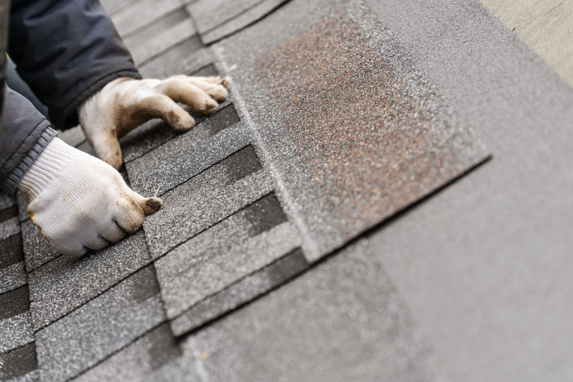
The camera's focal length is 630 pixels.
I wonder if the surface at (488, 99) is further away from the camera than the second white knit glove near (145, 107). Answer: No.
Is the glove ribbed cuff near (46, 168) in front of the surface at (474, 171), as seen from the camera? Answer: No.
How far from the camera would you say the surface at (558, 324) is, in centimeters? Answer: 49.0 centimeters.
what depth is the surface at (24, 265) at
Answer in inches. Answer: 28.0 inches.
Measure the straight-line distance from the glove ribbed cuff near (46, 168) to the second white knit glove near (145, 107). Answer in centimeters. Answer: 15.1 centimeters.
